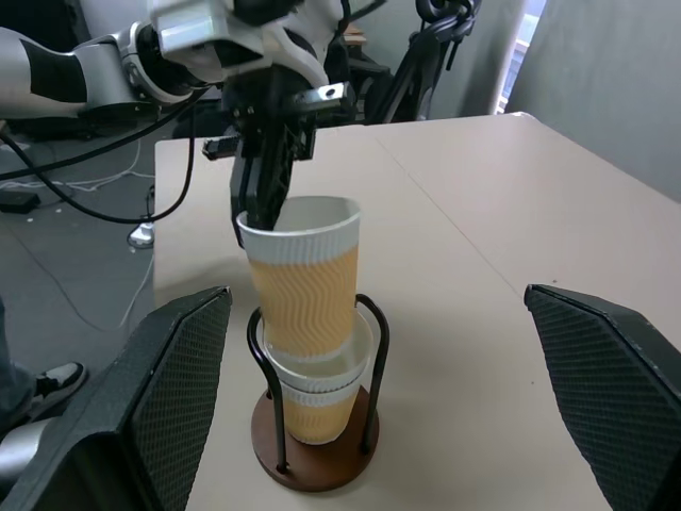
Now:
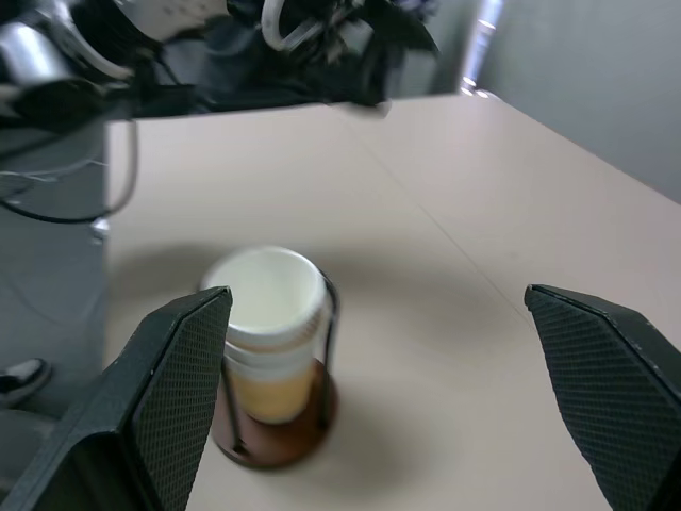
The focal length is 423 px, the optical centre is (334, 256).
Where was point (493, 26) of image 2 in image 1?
[528, 44]
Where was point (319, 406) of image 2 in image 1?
[361, 429]
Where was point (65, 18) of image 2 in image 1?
[133, 54]
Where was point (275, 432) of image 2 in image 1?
[319, 456]
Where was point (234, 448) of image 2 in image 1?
[279, 469]
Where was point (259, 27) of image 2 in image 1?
moved
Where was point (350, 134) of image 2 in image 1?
[386, 154]
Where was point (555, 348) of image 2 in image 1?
on the gripper
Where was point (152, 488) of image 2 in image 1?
on the gripper
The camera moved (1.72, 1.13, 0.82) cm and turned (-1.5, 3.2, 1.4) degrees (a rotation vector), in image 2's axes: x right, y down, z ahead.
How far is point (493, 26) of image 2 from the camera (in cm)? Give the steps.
Match in image 1: (528, 44)
Lens distortion: small
Corrected for the turn = (528, 44) rotated by (1.5, -3.2, -1.4) degrees = (497, 31)
Parallax in y = 31 − 26 = 5 px, too small to triangulate
Depth by eye ≈ 108.8 cm
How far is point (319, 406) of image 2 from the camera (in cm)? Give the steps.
Match in image 1: (361, 429)
Lens distortion: small
Corrected for the turn = (361, 429) rotated by (1.5, -3.2, -1.4) degrees = (341, 415)
Parallax in x = 341 − 319 = 22 px
Pixels from centre = 341 − 334 = 7 px
Depth = (focal length × move right − pixels from centre × move ahead) / parallax = (423 × 1.72 − 7 × 0.82) / 22 = (727.56 − 5.74) / 22 = 721.82 / 22 = 32.8 cm
